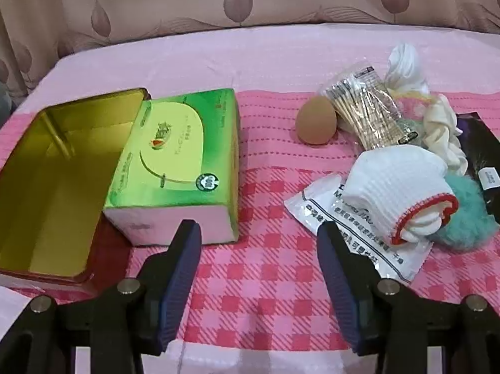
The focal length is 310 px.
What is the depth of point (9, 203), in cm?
26.0
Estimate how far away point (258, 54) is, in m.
0.451
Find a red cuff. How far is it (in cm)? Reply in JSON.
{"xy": [411, 211], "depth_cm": 18.1}
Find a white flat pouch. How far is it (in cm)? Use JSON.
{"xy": [356, 235], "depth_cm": 21.3}
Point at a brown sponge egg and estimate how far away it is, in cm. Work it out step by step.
Position in the image: (316, 122)
Endpoints: (316, 94), (316, 145)
Size in pixels = 145 - 94 = 51 px
Real size ~ 5.0 cm
Depth = focal length * real size / size in pixels = 310 * 5.0 / 51 = 30.4 cm
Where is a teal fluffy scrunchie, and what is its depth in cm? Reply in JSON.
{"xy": [466, 215], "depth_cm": 19.8}
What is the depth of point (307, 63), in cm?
42.2
